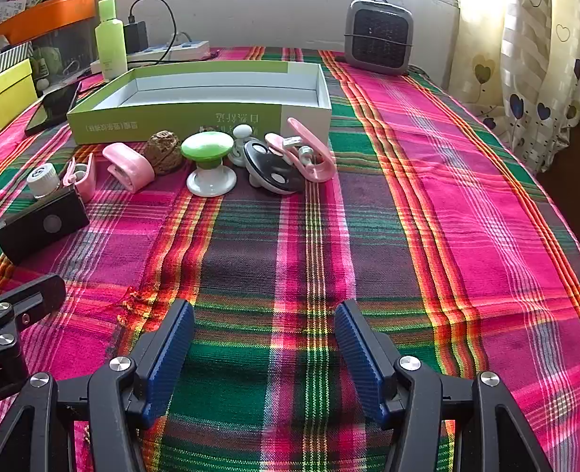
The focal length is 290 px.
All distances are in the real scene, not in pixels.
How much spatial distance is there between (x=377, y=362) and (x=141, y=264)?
0.398 ft

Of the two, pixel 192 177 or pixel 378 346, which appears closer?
pixel 378 346

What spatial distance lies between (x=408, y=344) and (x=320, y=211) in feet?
0.306

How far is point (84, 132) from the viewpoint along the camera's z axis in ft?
0.690

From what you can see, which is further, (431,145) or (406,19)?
(406,19)

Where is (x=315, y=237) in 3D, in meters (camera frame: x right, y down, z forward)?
(0.014, 0.001, 0.160)

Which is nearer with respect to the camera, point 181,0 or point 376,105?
point 376,105

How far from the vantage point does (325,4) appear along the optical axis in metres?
0.527

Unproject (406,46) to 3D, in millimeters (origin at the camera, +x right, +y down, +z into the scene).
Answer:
(207, -319, 393)

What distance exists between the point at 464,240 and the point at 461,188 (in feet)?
0.208

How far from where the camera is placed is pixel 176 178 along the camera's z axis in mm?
190

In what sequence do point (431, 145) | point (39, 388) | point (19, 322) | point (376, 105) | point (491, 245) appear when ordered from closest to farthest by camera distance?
point (39, 388) < point (19, 322) < point (491, 245) < point (431, 145) < point (376, 105)

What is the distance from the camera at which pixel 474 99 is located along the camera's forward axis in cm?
57.3

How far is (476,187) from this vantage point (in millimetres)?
212

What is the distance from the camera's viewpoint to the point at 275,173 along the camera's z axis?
0.552 ft

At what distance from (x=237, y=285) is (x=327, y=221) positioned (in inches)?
2.63

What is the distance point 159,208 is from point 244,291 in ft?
0.266

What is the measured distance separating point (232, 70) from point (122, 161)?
0.208 metres

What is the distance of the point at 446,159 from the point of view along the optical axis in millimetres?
236

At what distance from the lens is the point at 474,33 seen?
0.475 meters

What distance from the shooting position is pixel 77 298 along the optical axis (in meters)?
0.118

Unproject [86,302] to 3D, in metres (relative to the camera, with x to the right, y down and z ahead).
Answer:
(-0.101, 0.034, 0.117)

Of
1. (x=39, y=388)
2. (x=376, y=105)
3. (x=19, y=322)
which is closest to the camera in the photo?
(x=39, y=388)
